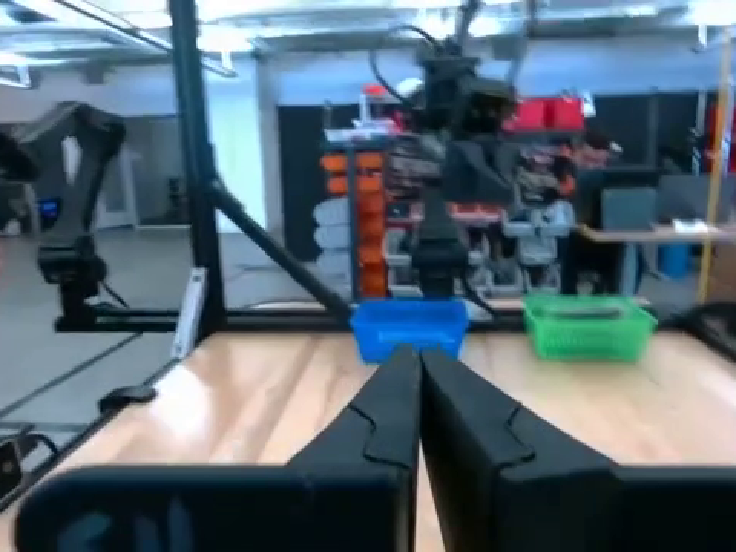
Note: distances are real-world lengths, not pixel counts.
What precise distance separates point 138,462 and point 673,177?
7.492 ft

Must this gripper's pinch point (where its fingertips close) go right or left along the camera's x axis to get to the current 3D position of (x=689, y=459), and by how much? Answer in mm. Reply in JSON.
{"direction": "right", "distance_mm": 267}

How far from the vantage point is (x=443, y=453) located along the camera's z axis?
0.082m

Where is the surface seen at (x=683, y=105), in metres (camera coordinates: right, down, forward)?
(2.504, -1.360, 3.983)

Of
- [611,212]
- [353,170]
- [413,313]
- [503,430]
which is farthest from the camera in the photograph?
[353,170]

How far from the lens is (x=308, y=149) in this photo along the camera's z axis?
384.1 centimetres

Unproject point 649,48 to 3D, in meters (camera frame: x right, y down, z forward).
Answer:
(2.212, -1.791, 3.943)

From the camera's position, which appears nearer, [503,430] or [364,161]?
[503,430]

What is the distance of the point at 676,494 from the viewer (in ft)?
0.119

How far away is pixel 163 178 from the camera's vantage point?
152.82 inches

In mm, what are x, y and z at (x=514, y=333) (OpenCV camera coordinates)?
(216, 85, 744)

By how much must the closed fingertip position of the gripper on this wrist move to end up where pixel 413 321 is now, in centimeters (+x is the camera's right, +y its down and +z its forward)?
(5.2, 4.3, 59.3)

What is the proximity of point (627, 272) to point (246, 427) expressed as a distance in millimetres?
2229

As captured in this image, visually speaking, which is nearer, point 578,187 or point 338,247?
point 578,187

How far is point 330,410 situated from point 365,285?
6.340 ft

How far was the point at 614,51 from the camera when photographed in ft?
12.974

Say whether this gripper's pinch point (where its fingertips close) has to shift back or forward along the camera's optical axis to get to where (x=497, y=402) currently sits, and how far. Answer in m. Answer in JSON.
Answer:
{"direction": "back", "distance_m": 0.031}

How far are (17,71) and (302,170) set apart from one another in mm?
2379

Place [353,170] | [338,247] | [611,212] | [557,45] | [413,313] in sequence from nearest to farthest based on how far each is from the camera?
1. [413,313]
2. [611,212]
3. [353,170]
4. [338,247]
5. [557,45]

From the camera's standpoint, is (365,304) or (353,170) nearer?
(365,304)

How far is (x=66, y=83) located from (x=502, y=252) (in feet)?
12.110

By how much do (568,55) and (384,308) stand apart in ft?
13.194

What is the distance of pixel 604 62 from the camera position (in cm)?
396.8

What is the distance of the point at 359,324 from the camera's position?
63.7 centimetres

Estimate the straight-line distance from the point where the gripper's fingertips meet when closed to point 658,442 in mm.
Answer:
452

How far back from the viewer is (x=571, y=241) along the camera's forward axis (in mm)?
2131

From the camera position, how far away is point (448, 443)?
80mm
